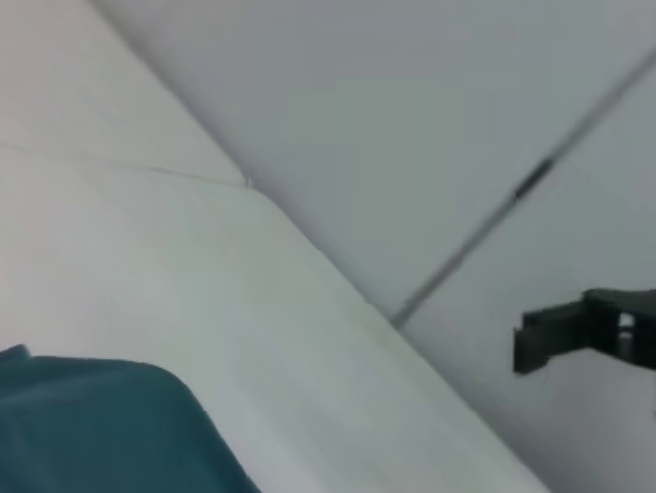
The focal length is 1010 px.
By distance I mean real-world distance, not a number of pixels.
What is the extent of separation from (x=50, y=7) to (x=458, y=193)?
398mm

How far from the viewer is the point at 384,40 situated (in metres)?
0.91

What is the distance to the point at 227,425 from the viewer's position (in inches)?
21.47

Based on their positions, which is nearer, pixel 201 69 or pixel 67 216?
pixel 67 216

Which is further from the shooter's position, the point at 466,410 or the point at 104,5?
the point at 104,5

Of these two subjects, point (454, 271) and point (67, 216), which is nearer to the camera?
point (67, 216)

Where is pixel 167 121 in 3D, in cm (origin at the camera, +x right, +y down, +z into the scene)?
(-14.3, -11.2, 91.5)

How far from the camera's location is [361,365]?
0.77 meters

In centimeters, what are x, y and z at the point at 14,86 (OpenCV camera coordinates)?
(-21.7, -11.1, 71.7)

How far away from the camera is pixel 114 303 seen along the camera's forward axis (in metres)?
0.57

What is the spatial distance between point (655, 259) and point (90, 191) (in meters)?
0.45

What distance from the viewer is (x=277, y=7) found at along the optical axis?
3.115 feet

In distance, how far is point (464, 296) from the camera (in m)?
0.89

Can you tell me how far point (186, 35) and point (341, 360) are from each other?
40.1cm

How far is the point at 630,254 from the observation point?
32.82 inches

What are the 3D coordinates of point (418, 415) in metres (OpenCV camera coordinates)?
(0.069, 0.128, 0.768)

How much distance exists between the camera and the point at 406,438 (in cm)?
71.3

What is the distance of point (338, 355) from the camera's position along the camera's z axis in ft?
2.47

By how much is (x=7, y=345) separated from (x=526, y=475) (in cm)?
50.7

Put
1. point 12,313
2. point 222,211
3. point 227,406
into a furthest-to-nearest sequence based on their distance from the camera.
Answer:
point 222,211 > point 227,406 > point 12,313

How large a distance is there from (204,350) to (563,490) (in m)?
0.41

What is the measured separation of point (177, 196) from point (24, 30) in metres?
0.19

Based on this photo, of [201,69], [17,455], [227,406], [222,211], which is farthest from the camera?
[201,69]
